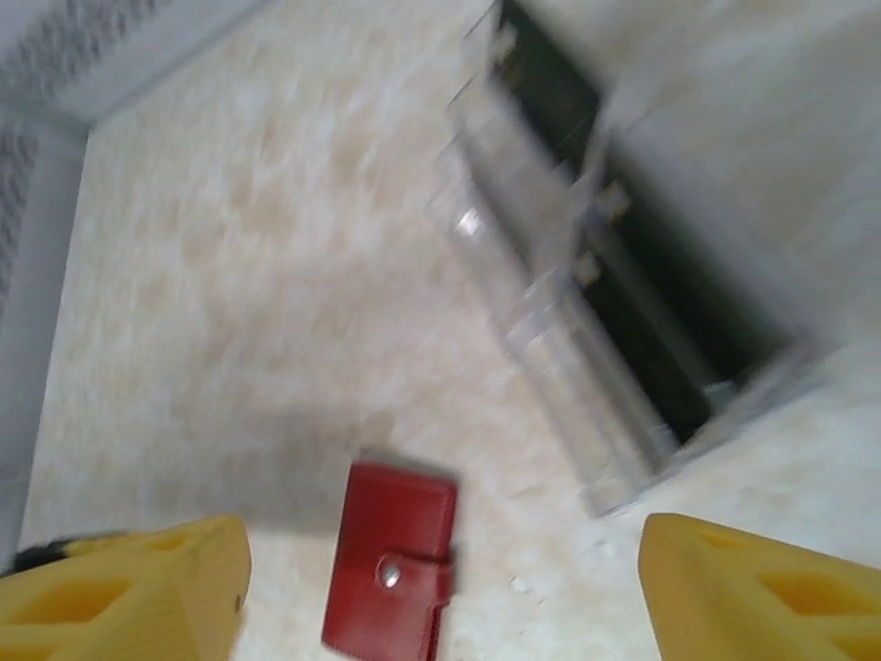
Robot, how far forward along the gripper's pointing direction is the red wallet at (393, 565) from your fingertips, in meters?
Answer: 0.144 meters or so.
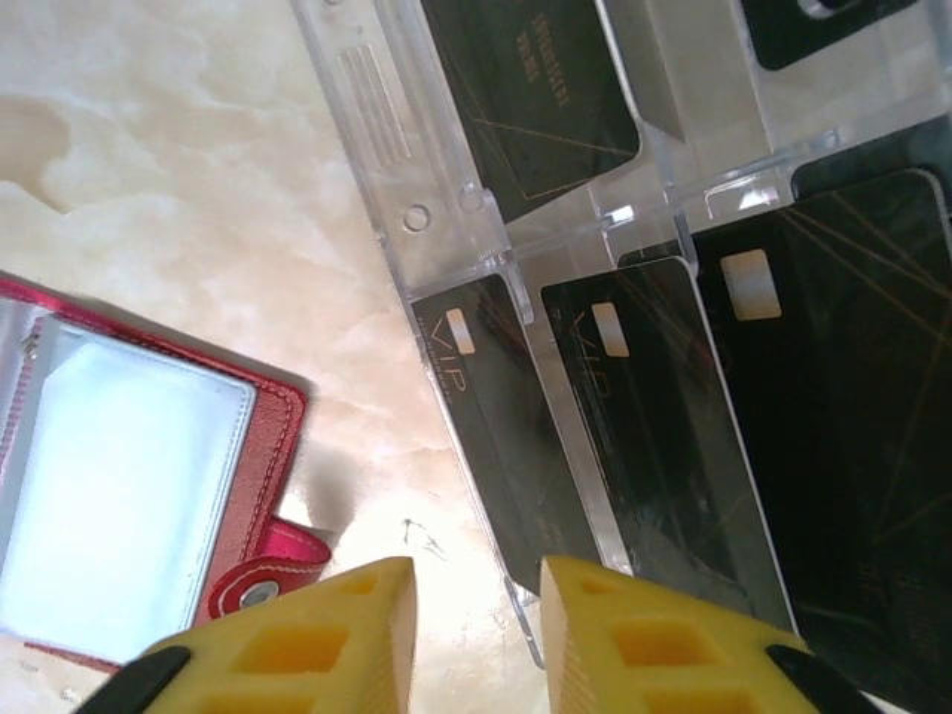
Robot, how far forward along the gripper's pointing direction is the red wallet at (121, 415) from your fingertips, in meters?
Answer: 0.078 meters or so.
